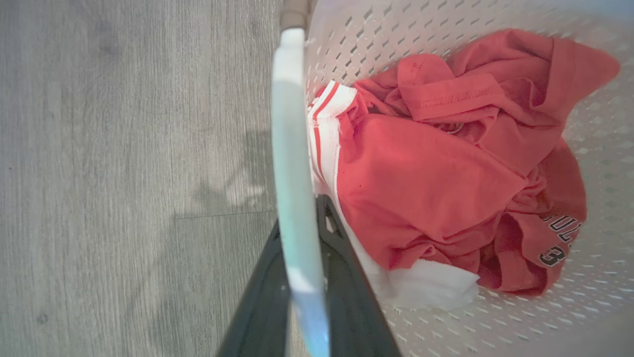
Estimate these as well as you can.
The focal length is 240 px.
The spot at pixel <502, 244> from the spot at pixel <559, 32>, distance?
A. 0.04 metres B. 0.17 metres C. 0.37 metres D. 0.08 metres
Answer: B.
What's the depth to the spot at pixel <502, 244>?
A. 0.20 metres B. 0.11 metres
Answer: A.
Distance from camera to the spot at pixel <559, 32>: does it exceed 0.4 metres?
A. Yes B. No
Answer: B.
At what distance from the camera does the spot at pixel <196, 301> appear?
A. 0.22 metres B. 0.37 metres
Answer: A.
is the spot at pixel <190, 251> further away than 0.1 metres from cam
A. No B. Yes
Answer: B.
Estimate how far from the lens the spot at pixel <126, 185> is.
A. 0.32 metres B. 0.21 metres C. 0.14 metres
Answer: B.
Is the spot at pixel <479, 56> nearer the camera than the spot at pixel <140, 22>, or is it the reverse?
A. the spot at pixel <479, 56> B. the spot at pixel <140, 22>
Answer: A.
